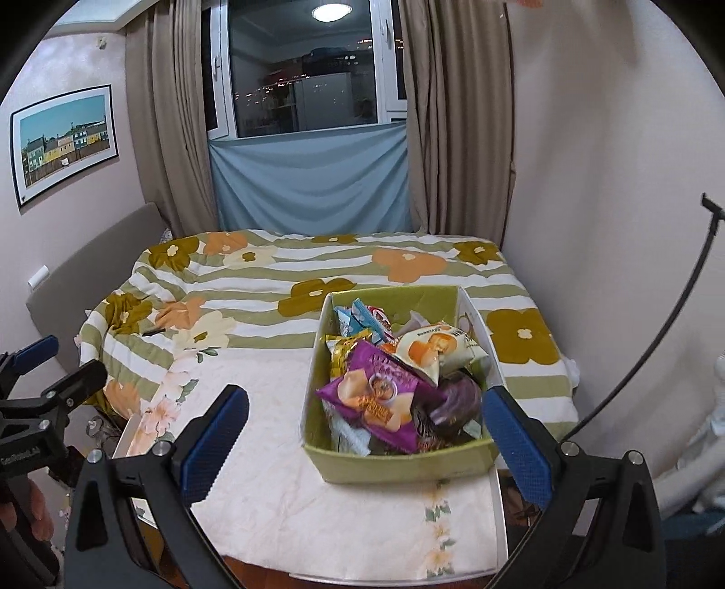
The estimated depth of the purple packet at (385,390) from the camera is 29.2cm.
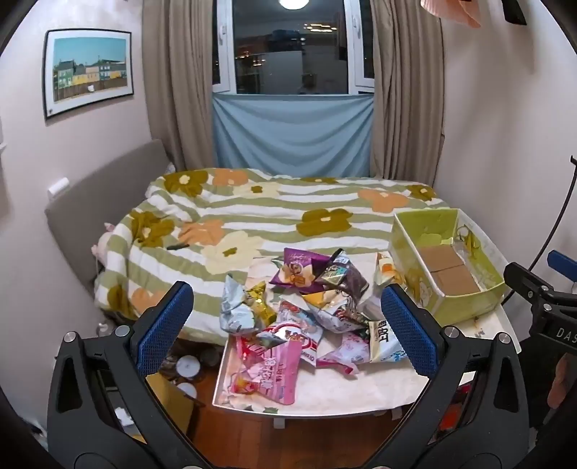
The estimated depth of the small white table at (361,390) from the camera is 29.0cm.
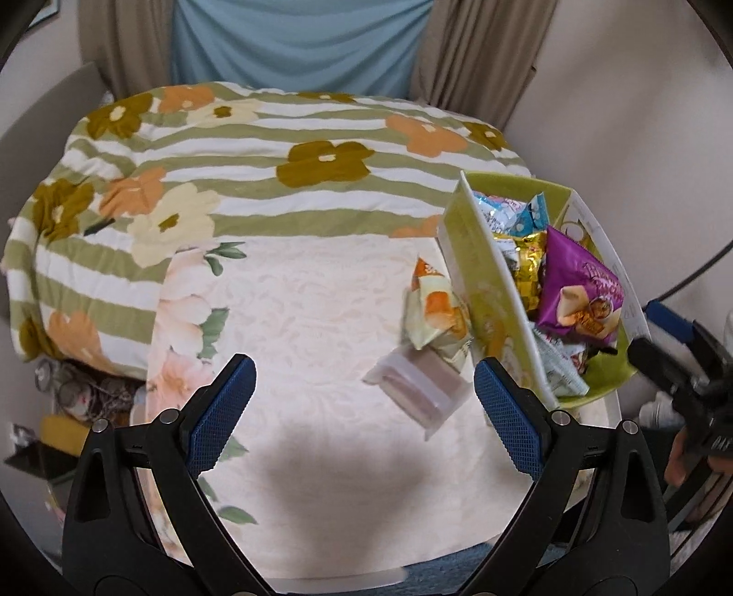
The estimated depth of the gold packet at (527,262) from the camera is 26.8cm.
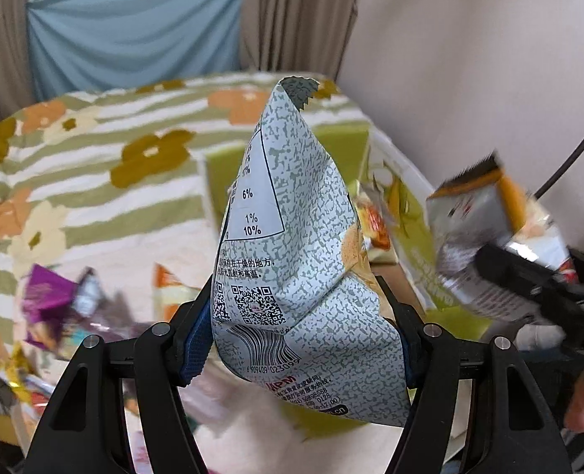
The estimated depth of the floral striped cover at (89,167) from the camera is 59.8cm.
